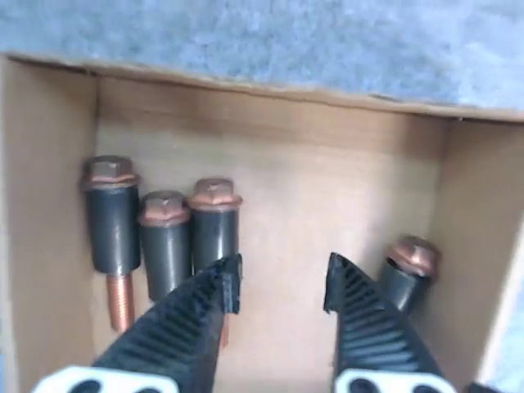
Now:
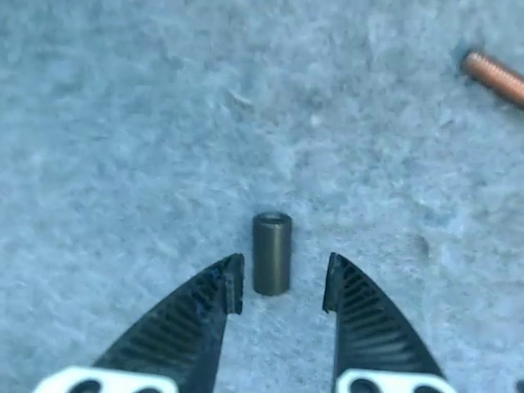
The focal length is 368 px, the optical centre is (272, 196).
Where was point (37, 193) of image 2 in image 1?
out of view
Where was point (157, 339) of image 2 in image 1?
on the gripper
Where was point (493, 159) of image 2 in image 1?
out of view
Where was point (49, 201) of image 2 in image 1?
out of view
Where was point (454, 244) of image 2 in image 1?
out of view
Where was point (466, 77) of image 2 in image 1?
out of view
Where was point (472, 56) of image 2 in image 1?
out of view
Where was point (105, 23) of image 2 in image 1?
out of view
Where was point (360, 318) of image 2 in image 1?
on the gripper
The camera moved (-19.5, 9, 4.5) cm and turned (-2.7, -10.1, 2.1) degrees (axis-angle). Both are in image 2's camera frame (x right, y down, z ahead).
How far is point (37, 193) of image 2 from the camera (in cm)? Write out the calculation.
Same point in image 1: out of view, so can't triangulate
Estimated depth ≈ 18.3 cm
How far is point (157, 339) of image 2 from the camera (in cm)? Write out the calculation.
Same point in image 1: it moves with the camera, so can't triangulate
Estimated depth ≈ 8.7 cm
